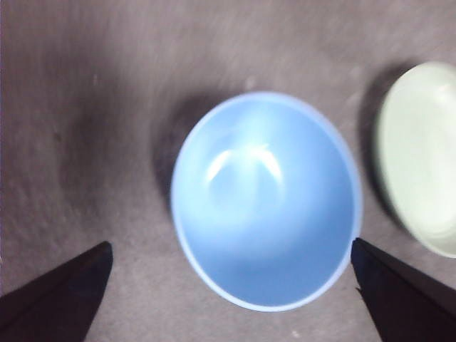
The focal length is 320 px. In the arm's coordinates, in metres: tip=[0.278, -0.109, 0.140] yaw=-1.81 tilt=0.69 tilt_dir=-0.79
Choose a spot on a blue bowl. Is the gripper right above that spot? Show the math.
Blue bowl: at (266, 192)
Where the gripper would land: (190, 247)
Gap right in the picture ≈ 0.078 m
Gap up in the picture ≈ 0.043 m
Picture right, in the arm's axes = (cos(yaw), sin(yaw)) = (cos(-1.81), sin(-1.81)) = (-0.237, -0.972)
Picture up, in the arm's axes = (-sin(yaw), cos(yaw)) = (0.972, -0.237)
Move = gap right × picture right + gap up × picture up = 0.078 × (-0.237, -0.972) + 0.043 × (0.972, -0.237) = (0.023, -0.086) m
Goal = tip + move = (0.278, -0.109) + (0.023, -0.086) = (0.301, -0.195) m
Distance to move = √(0.023² + (-0.086)²) = 0.089 m
Lined up (within 0.02 m)? 0.089 ≥ 0.02, so no
